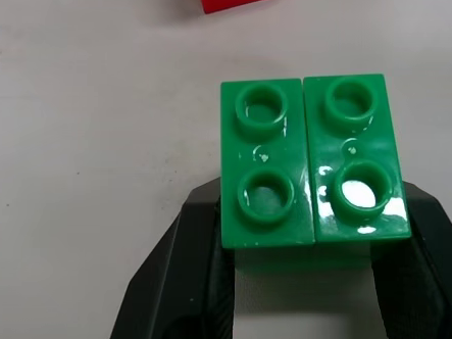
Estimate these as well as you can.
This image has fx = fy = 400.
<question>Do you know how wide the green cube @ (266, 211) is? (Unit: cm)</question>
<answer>roughly 1.6 centimetres</answer>
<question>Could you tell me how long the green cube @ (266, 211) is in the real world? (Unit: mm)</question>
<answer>roughly 32 millimetres</answer>
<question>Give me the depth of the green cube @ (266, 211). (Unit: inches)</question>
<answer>roughly 2.9 inches</answer>
